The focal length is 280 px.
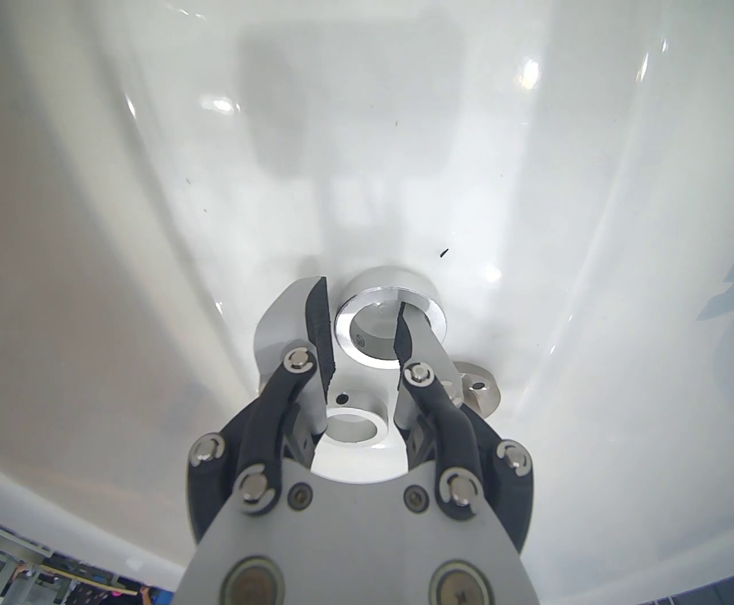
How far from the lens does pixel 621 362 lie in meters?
0.148

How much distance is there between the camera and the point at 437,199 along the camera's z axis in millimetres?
103

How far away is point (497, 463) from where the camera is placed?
0.227 ft

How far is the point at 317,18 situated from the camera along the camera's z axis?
0.074m

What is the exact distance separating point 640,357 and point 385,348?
5.80 inches

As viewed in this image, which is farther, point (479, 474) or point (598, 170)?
point (598, 170)

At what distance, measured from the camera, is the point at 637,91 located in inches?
3.04

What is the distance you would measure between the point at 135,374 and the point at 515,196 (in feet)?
0.620

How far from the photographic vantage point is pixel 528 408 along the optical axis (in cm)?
17.7

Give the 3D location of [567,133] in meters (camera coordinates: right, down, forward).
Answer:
(0.071, -0.058, 0.087)

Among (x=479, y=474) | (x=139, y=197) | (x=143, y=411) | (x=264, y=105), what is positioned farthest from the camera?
(x=143, y=411)

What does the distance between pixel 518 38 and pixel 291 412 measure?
0.128 m

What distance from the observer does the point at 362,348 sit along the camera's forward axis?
13.4cm

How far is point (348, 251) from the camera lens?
0.387 feet

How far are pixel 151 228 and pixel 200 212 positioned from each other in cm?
2.7

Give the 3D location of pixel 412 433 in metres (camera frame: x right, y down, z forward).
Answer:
(0.017, 0.040, 0.085)

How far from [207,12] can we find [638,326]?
222 mm

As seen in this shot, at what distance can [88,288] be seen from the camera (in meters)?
0.110

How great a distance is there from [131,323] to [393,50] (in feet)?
0.521

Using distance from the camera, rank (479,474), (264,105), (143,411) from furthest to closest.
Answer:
1. (143,411)
2. (264,105)
3. (479,474)

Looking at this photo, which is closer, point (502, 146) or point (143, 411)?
point (502, 146)

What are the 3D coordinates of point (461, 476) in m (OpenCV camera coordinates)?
(0.023, 0.038, 0.060)

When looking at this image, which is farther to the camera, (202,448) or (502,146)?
(502,146)
